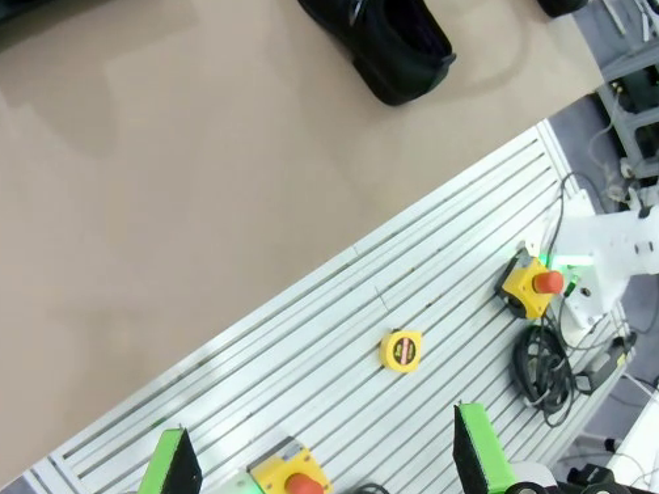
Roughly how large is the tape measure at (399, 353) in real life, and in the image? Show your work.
Real size ≈ 5.7 cm
Endpoints: (399, 330), (399, 371)
Size in the image = 371 - 330 = 41 px
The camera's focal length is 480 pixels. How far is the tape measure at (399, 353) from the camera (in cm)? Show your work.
Depth = focal length * real size / size in the image = 480 * 5.7 / 41 = 66.7 cm
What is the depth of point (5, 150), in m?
0.358
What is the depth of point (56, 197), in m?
0.379
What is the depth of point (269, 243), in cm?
46.3
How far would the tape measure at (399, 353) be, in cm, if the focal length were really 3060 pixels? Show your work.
Depth = focal length * real size / size in the image = 3060 * 5.7 / 41 = 425.4 cm
